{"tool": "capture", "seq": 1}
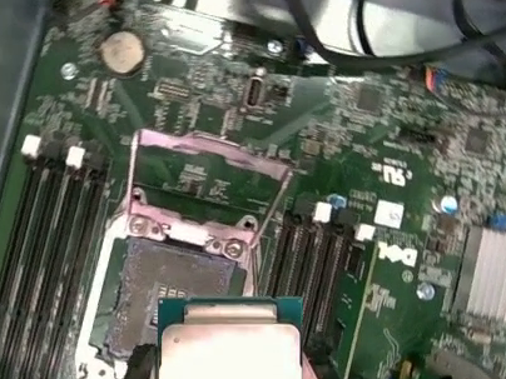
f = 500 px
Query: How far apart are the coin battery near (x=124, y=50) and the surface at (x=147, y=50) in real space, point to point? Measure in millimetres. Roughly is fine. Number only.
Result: 11
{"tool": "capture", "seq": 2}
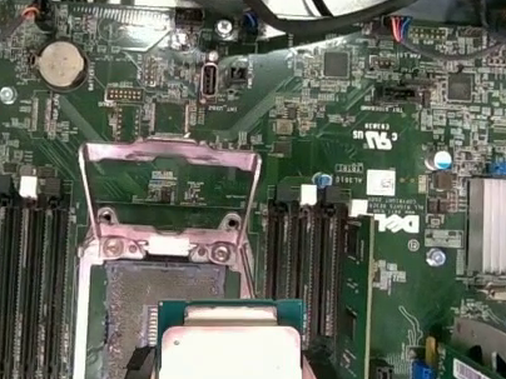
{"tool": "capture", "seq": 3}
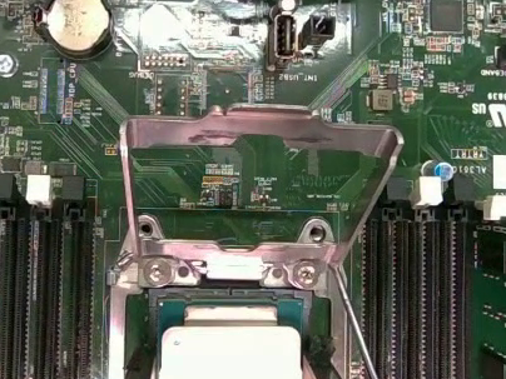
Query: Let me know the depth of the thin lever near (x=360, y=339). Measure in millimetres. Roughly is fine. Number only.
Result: 167
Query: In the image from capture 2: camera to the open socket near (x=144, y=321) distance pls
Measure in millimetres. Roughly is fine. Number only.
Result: 215
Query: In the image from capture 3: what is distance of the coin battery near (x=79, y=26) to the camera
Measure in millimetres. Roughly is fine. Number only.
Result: 150
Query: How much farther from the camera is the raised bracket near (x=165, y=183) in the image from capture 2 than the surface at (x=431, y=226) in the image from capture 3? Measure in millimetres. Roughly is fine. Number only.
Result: 53
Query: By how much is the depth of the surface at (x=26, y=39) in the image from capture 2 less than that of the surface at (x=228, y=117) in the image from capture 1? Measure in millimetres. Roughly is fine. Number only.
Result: 33
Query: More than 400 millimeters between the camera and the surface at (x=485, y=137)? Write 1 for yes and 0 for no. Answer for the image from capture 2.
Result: 0
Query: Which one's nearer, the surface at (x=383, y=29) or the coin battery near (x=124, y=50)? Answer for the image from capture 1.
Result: coin battery near (x=124, y=50)
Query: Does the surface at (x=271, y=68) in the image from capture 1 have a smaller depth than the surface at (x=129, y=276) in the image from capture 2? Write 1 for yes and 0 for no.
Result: 0
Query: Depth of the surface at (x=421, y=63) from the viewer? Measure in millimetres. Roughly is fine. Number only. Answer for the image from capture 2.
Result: 235
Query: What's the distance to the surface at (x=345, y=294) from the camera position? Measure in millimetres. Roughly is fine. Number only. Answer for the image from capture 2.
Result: 218
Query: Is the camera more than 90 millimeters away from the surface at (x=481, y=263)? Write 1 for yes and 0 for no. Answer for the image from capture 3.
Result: 1
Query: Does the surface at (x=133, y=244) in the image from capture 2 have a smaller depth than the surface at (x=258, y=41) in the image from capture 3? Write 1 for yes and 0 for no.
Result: 0
